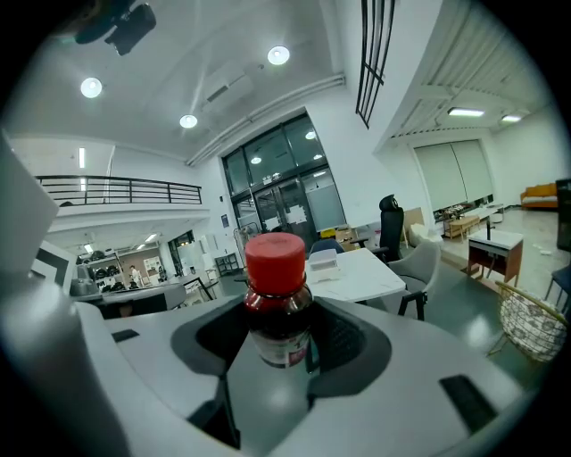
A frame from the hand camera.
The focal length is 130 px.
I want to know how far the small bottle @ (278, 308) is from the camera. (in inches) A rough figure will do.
4

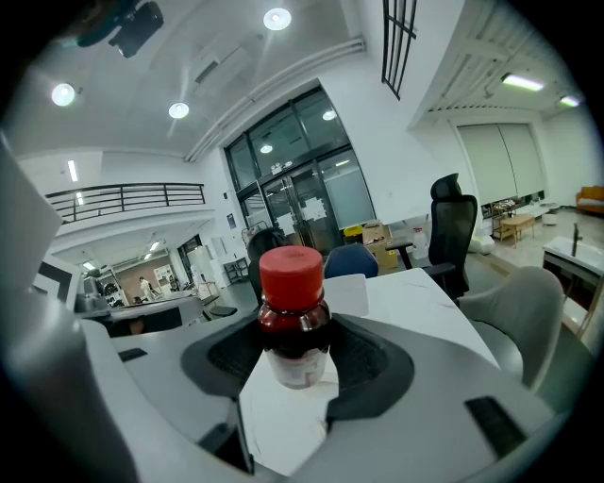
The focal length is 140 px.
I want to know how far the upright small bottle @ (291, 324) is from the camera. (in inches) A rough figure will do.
4

